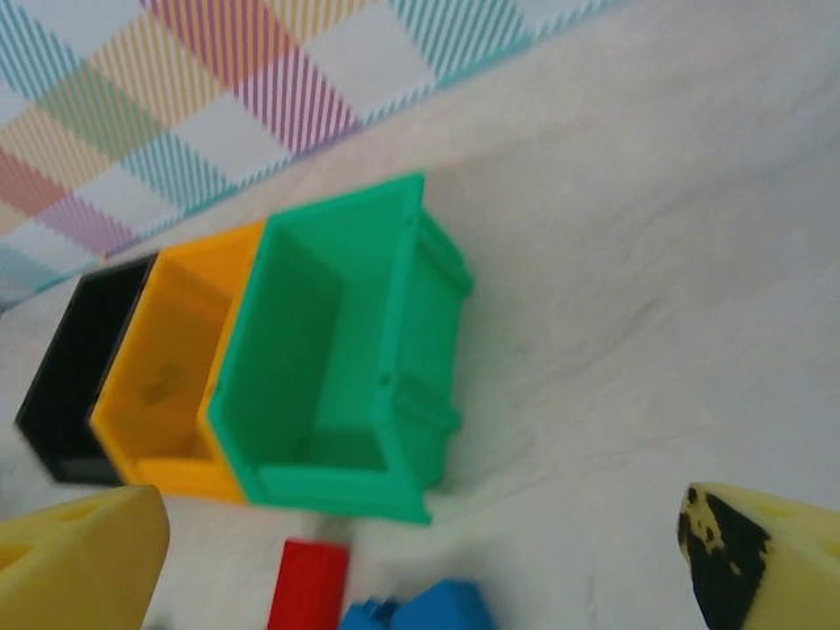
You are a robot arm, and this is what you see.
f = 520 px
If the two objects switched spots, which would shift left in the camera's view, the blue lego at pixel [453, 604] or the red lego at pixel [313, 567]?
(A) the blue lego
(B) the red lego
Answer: A
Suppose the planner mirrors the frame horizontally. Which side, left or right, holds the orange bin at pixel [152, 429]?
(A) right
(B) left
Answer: A
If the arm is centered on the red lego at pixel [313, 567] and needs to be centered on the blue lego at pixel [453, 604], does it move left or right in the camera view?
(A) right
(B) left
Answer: A
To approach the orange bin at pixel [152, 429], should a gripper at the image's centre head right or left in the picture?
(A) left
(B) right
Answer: A
